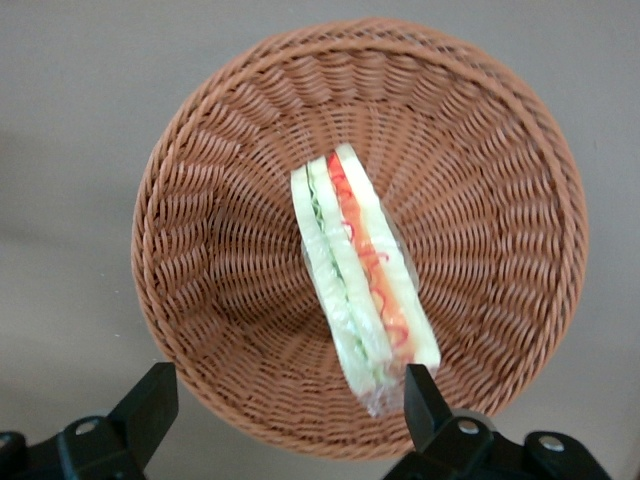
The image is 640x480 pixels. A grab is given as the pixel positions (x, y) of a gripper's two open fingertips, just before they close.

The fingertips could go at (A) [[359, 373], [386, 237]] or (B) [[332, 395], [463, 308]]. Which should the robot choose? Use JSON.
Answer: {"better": "B", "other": "finger_hits_object"}

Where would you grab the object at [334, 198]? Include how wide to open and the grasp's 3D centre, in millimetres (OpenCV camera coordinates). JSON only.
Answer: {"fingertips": [[307, 337], [440, 277]], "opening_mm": 78, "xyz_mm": [27, 34, 209]}

